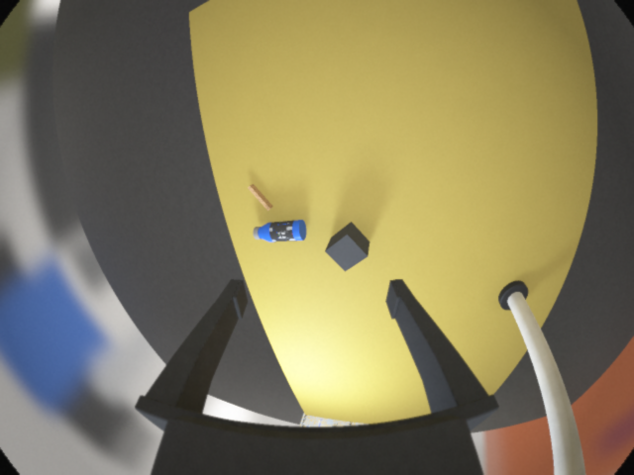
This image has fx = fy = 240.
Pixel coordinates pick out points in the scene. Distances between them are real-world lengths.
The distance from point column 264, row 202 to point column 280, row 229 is 7cm.
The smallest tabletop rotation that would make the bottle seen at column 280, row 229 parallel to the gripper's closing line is 11 deg.
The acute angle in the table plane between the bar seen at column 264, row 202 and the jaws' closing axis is 48 deg.
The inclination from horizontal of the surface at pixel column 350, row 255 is 0 deg.
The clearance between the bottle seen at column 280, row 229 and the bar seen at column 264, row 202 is 3cm.
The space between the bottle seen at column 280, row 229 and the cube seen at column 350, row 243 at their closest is 5cm.
